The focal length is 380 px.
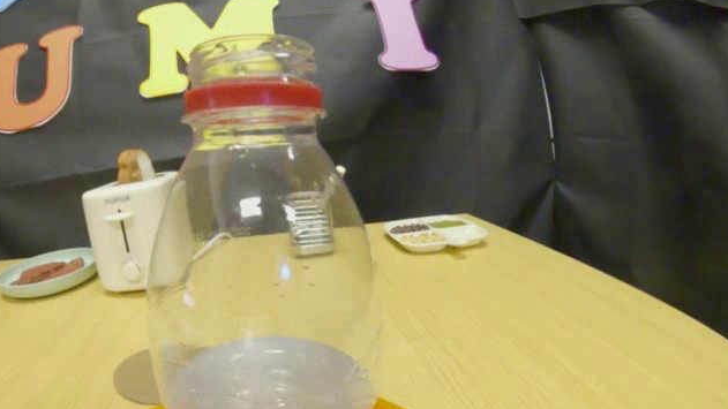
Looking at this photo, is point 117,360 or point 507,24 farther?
point 507,24

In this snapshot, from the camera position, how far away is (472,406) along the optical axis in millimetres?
231

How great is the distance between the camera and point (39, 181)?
2.120 ft

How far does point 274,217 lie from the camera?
83 millimetres

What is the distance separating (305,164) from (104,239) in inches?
17.04

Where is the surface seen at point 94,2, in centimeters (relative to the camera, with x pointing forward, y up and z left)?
(66.2, 65.0, 63.2)

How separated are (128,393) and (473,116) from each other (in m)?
0.915

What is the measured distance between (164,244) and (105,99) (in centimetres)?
84.8

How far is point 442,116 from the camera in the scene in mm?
873

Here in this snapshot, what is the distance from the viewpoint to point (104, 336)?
295mm

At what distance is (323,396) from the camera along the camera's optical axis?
0.272ft

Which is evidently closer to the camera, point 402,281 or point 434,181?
point 402,281

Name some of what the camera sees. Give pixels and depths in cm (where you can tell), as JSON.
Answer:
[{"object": "clear bottle", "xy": [265, 305]}, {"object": "white toaster", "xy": [124, 234], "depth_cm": 40.2}, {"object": "wooden table", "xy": [560, 327], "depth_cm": 32.4}, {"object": "round coaster", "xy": [136, 379], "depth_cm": 23.3}, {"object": "small divided tray", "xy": [438, 232], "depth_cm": 61.7}]

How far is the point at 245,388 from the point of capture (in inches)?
3.00

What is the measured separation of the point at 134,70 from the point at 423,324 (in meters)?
0.828

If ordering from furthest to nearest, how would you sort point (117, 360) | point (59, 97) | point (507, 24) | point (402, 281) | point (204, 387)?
point (507, 24)
point (59, 97)
point (402, 281)
point (117, 360)
point (204, 387)

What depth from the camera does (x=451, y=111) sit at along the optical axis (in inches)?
34.56

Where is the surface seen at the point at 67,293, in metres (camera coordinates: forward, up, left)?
(0.397, -0.135, 0.410)
